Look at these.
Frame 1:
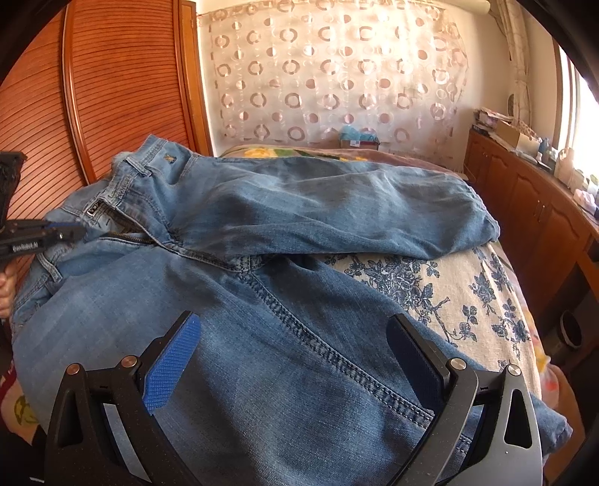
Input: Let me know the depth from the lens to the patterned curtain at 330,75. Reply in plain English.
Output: I'd say 1495 mm.
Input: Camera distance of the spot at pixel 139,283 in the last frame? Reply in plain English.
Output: That's 177 mm.
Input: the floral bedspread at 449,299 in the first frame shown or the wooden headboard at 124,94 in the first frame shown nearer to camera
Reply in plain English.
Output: The floral bedspread.
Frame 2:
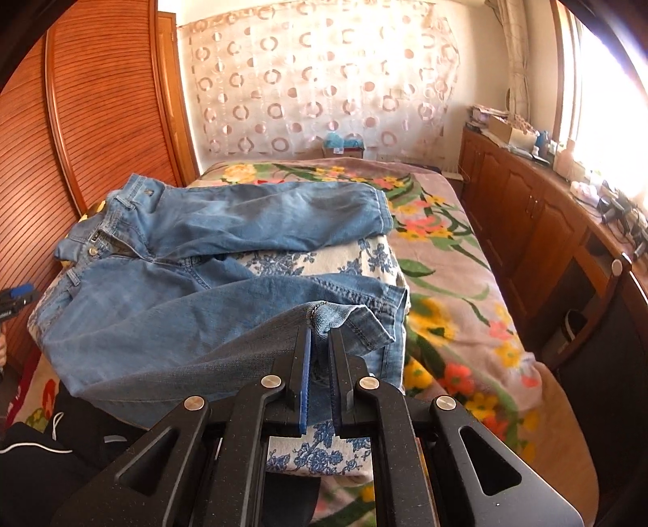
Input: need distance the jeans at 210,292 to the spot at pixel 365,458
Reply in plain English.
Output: Roughly 200 mm.
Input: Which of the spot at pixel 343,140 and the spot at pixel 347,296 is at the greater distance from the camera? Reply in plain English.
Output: The spot at pixel 343,140, I'd say.
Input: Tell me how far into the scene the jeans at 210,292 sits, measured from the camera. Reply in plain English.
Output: Approximately 223 mm.
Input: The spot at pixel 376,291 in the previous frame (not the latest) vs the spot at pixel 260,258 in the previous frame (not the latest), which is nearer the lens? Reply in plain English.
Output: Should be the spot at pixel 376,291 in the previous frame (not the latest).
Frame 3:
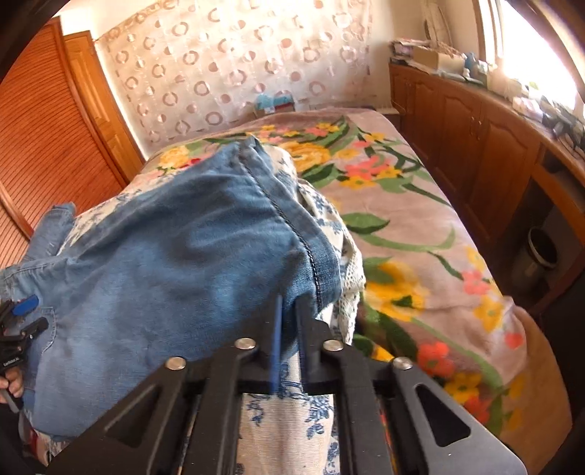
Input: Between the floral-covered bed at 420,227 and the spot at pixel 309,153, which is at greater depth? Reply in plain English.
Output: I think the spot at pixel 309,153.
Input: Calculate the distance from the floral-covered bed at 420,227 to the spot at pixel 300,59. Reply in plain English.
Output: I'd say 1689 mm.
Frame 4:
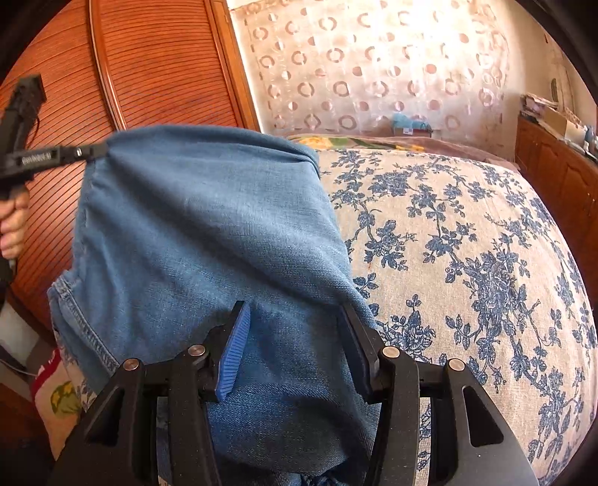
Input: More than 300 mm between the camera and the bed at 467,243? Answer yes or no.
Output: no
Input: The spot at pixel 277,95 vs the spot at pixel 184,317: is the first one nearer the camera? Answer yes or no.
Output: no
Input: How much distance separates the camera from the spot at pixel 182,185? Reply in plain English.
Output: Depth: 163 mm.
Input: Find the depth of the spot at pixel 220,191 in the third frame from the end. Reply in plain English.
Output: Roughly 472 mm from the viewpoint.
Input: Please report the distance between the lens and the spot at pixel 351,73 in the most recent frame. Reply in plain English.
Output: 1447 mm or so.
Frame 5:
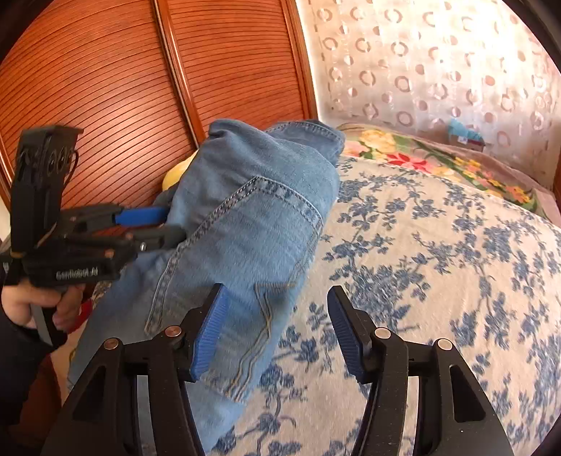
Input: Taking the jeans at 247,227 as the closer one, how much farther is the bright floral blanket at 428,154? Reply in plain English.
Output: About 766 mm further away.
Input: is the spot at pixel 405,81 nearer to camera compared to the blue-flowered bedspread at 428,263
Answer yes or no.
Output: no
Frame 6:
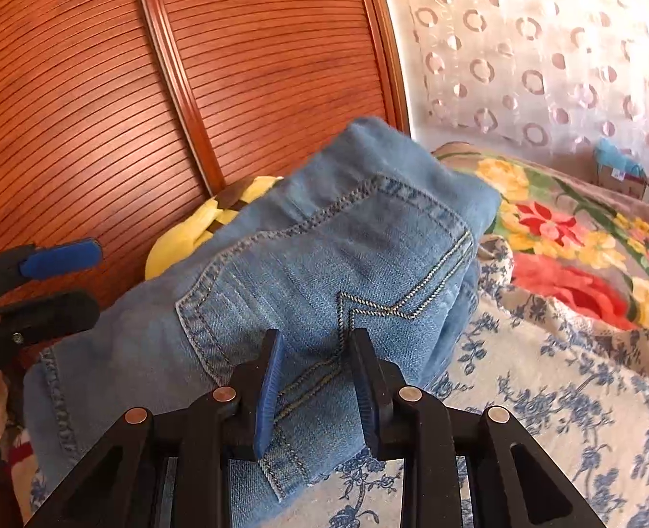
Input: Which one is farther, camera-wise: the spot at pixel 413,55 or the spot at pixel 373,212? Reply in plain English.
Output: The spot at pixel 413,55.
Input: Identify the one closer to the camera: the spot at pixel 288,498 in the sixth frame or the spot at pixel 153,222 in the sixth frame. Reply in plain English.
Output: Closer: the spot at pixel 288,498 in the sixth frame
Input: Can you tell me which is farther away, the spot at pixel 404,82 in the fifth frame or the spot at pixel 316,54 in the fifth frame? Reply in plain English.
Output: The spot at pixel 316,54 in the fifth frame is further away.
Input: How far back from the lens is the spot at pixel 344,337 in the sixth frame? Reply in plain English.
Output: The depth is 115 mm.
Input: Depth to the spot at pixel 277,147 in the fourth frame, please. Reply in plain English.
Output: Estimated at 209 mm.
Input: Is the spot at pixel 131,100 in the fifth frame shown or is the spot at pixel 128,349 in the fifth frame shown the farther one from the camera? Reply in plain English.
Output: It's the spot at pixel 131,100 in the fifth frame shown.
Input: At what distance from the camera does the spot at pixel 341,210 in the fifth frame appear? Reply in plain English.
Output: Roughly 275 mm.
